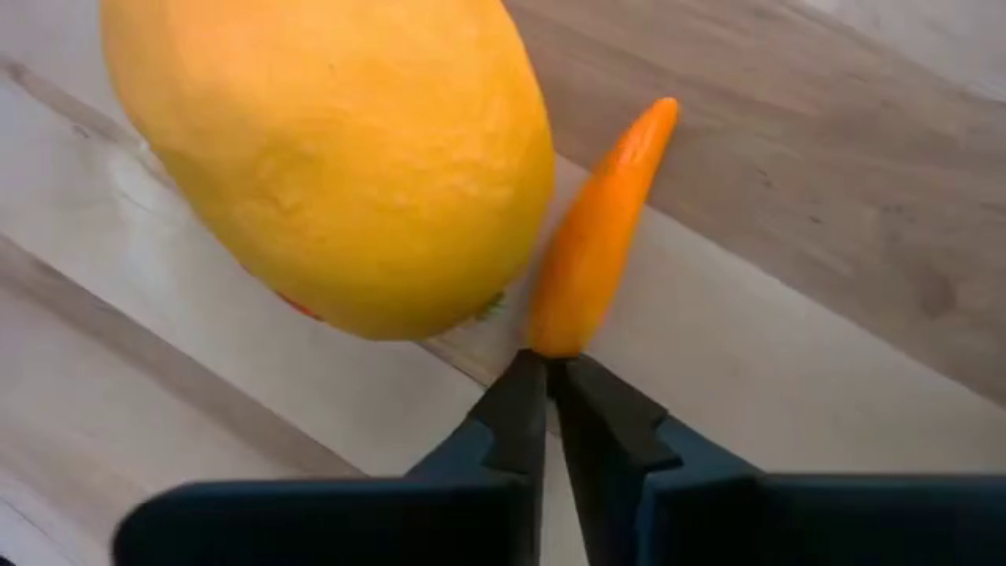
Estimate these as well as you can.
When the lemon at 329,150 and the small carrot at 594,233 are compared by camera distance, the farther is the small carrot.
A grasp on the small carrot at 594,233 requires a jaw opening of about 1.3 centimeters.
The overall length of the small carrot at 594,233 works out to 4.8 centimeters.
